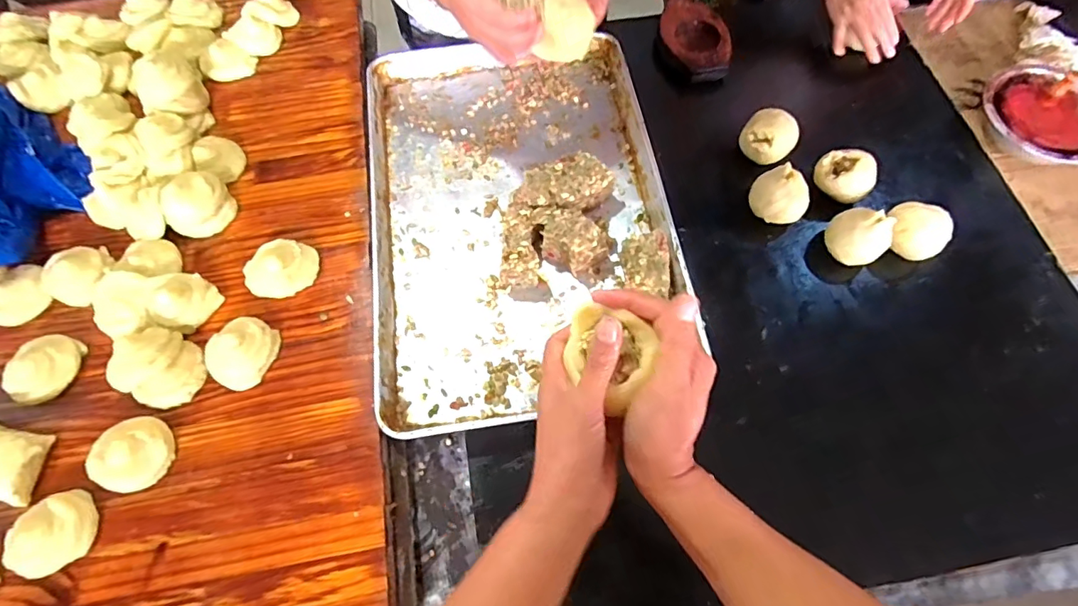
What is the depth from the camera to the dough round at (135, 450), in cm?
56.4
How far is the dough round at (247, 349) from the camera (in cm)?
60.6
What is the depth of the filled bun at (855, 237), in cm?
68.1
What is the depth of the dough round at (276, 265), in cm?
65.6
